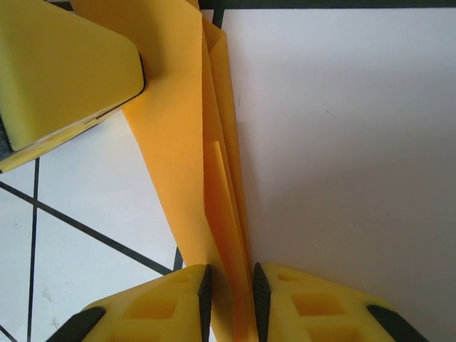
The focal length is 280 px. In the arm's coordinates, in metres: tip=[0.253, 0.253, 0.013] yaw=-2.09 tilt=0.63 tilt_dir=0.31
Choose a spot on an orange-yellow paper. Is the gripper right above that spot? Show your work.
Orange-yellow paper: at (182, 120)
Spot straight below the gripper: (234, 277)
Gap right in the image ≈ -0.015 m
Gap up in the image ≈ 0.052 m
Image right, in the arm's axes = (cos(yaw), sin(yaw)) = (cos(-2.09), sin(-2.09)) = (-0.496, -0.868)
Image up, in the arm's axes = (-sin(yaw), cos(yaw)) = (0.868, -0.496)
Move = gap right · image right + gap up · image up = -0.015 · (-0.496, -0.868) + 0.052 · (0.868, -0.496) = (0.053, -0.013) m
New position = tip + move = (0.253, 0.253) + (0.053, -0.013) = (0.306, 0.240) m
Length of the move = √(0.053² + (-0.013)²) = 0.055 m
Lined up (within 0.02 m)? 0.055 ≥ 0.02, so no
